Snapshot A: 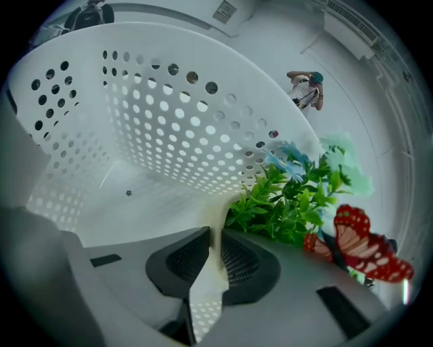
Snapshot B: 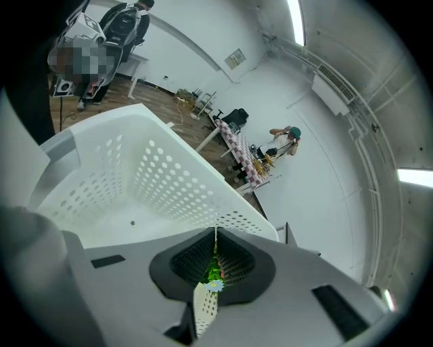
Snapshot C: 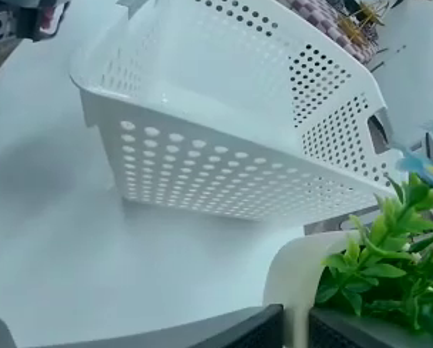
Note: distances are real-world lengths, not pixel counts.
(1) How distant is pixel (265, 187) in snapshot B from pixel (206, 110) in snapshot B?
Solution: Around 291.0 cm, point to point.
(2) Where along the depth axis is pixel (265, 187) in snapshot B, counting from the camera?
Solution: The depth is 258.5 cm.
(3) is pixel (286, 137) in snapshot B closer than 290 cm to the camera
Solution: yep
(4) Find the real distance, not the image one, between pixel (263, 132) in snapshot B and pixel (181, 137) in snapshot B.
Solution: Roughly 205.2 cm.
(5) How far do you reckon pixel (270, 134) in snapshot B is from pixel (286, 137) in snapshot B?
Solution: Estimated: 74.5 cm.
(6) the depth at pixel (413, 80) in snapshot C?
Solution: Its depth is about 174.9 cm.
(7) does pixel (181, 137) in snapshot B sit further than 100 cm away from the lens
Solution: yep
